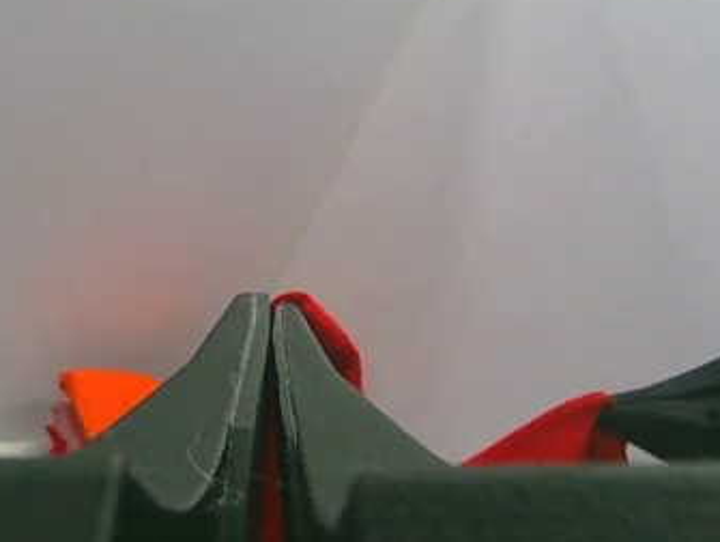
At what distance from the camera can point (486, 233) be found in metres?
1.013

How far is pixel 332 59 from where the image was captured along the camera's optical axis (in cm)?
105.1

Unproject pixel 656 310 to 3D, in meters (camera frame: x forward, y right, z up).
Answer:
(0.885, 0.297, -0.039)

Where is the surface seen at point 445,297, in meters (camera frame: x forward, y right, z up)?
(1.039, 0.102, -0.031)

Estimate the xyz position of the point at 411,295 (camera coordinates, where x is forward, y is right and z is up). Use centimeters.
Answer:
(106.6, 6.2, -3.0)

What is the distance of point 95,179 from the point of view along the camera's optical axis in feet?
2.960

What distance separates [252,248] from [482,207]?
1.024 feet

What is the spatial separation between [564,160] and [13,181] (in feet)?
1.955

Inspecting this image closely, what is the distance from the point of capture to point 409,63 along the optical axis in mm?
1096

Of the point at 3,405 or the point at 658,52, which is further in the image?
the point at 3,405

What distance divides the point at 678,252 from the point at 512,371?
220mm

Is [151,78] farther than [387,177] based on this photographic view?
No

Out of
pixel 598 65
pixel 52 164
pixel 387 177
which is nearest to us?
pixel 52 164

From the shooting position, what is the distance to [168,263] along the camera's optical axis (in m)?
1.040

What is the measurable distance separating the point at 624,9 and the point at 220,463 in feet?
3.114

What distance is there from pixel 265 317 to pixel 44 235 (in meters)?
0.829

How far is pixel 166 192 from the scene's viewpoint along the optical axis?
98.0 cm

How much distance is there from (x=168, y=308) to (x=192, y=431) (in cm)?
102.2

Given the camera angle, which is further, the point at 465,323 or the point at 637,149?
the point at 465,323

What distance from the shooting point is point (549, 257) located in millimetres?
962

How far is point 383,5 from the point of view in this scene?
1061 millimetres

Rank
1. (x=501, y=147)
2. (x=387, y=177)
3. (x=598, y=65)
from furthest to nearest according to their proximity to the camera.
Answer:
(x=387, y=177) > (x=501, y=147) > (x=598, y=65)

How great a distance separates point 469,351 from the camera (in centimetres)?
101.1
